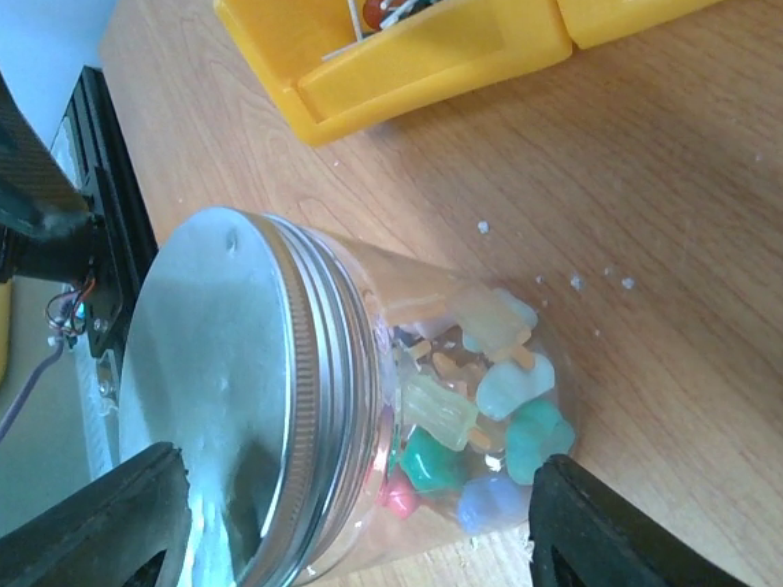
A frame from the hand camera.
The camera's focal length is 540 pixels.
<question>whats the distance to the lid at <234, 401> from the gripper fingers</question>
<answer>2.7 cm</answer>
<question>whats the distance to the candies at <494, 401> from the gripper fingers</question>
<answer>4.3 cm</answer>
